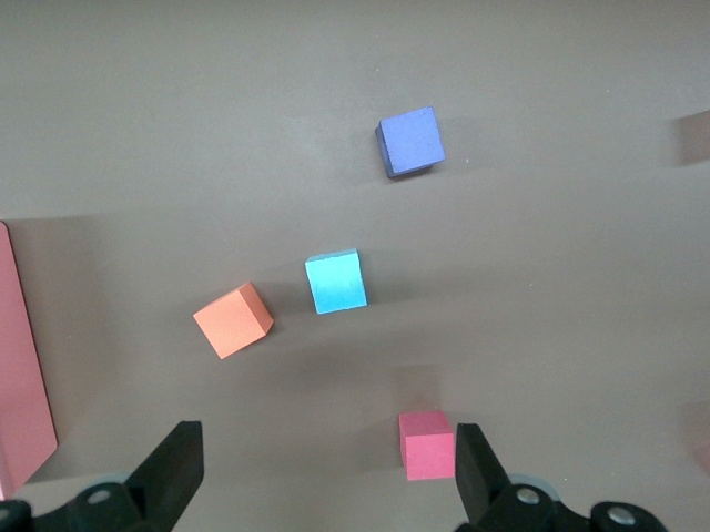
Operator: On a centred gripper, which side is a bumper pad against the resting block at (235, 320) least needed, left or right?
a. left
b. right
Robot: b
Operator: Sweeping across the picture rightward, which of the blue block at (407, 137) or the resting block at (235, 320) gets touched last?
a. the blue block
b. the resting block
Robot: a
